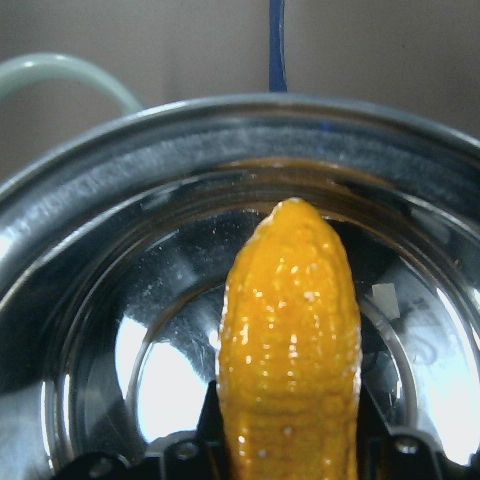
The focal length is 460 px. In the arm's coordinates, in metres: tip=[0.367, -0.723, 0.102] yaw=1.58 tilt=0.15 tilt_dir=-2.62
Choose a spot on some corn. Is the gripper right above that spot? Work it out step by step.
Corn: pixel (289, 382)
Spot straight below the gripper: (285, 410)
Gap right in the image ≈ 0.001 m
Gap up in the image ≈ 0.022 m
Image right, in the arm's axes = (cos(yaw), sin(yaw)) = (cos(1.58), sin(1.58)) = (-0.009, 1.000)
Image up, in the arm's axes = (-sin(yaw), cos(yaw)) = (-1.000, -0.009)
Move = gap right × image right + gap up × image up = 0.001 × (-0.009, 1.000) + 0.022 × (-1.000, -0.009) = (-0.022, 0.001) m
New position = tip + move = (0.367, -0.723) + (-0.022, 0.001) = (0.345, -0.722) m
Distance to move = √((-0.022)² + 0.001²) = 0.022 m
Lined up (within 0.02 m)? 0.022 ≥ 0.02, so no
